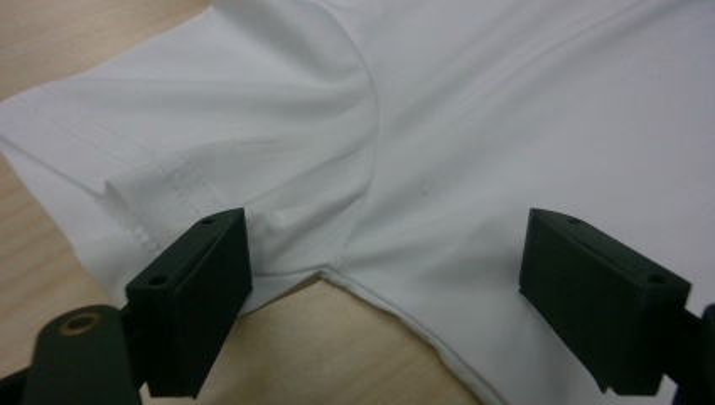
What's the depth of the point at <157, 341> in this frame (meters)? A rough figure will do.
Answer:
The point at <157, 341> sits about 0.06 m away.
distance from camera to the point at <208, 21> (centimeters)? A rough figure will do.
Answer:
The camera is 17 cm from the point at <208, 21>.
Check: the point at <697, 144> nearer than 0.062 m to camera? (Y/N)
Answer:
N.
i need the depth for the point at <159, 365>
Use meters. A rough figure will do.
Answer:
Roughly 0.06 m.
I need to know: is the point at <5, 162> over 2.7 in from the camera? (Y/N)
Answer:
Y.
